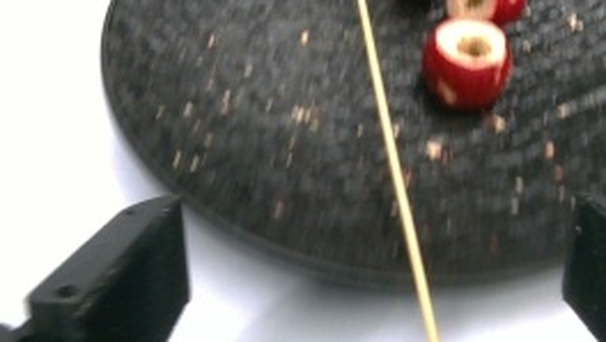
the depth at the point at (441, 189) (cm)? about 15.5 cm
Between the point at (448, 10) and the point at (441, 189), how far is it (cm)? about 8.5 cm
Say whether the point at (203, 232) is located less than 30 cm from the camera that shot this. yes
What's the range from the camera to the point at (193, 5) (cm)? about 19.3 cm
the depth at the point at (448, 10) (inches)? about 7.9 in
